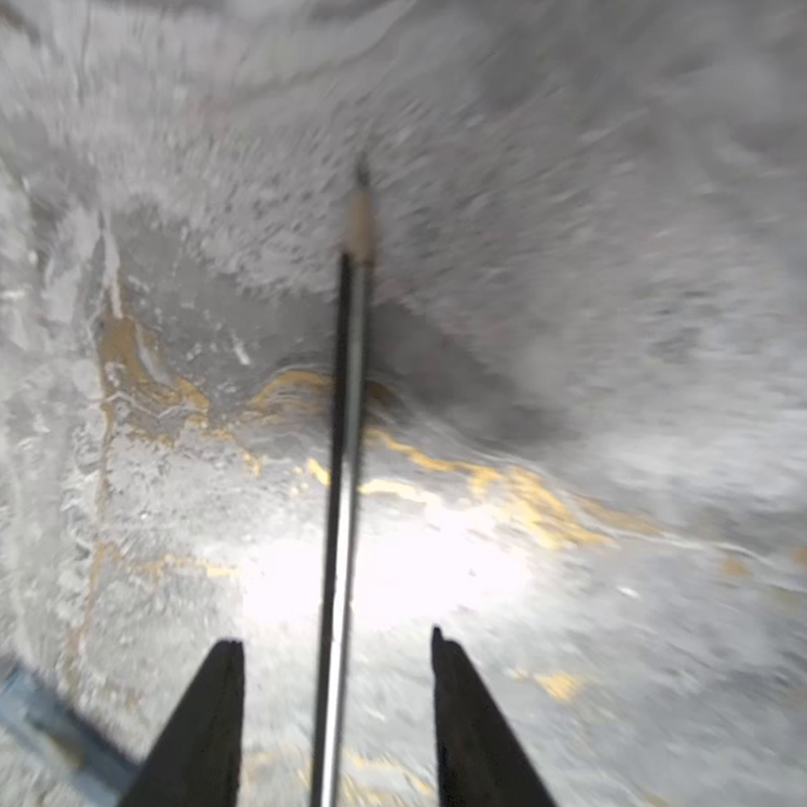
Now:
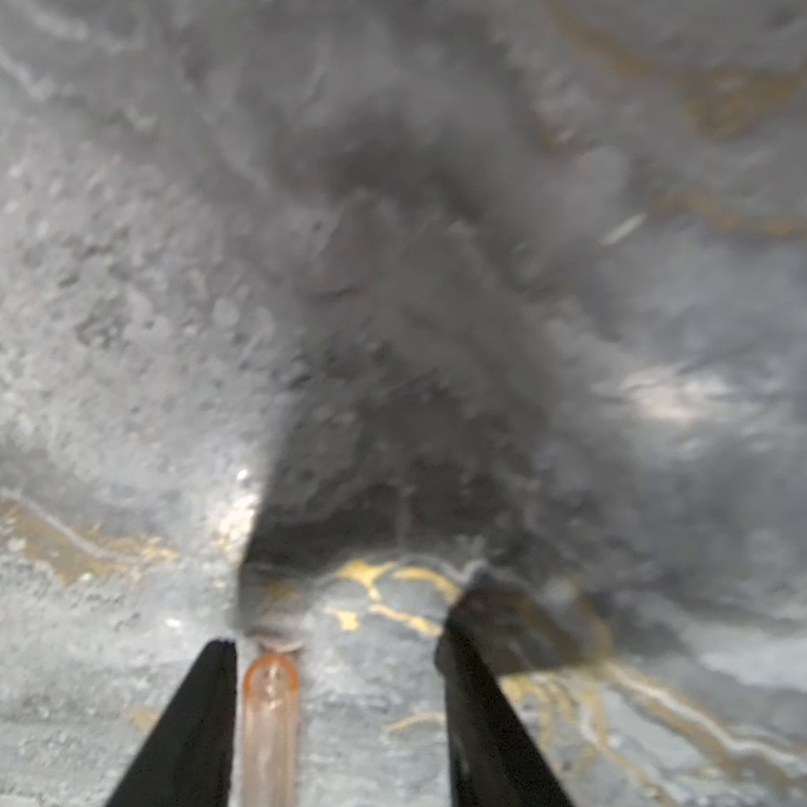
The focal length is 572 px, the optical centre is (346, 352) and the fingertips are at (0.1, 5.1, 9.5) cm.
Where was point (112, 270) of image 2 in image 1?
[701, 307]
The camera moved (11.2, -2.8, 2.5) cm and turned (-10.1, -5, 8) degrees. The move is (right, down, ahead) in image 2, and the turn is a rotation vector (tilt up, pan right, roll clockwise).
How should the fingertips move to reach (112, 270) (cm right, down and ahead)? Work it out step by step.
Same point in image 1: (701, 307)
Lens distortion: small
With the camera's turn undone = (701, 307) rotated by (10.1, 5, -8) degrees = (772, 138)
Disparity in x = 772 - 112 = 660 px
Pixels from centre = 772 - 346 = 426 px
Depth = (focal length × move right - pixels from centre × move ahead) / disparity = (572 × 11.2 - 426 × 2.5) / 660 = (6406.4 - 1065) / 660 = 5341.4 / 660 = 8.1 cm
Right of the camera = (x - centre x) × depth / focal length = (112 - 346) × 8.1 / 572 = -3.3 cm
Down from the camera = (y - centre y) × depth / focal length = (270 - 352) × 8.1 / 572 = -1.2 cm
Offset = (right, down, depth) - fingertips = (-3.3, -1.2, 8.1) - (0.1, 5.1, 9.5) = (-3.4, -6.3, -1.4) cm
If I closed now, would that point be between the fingertips? no
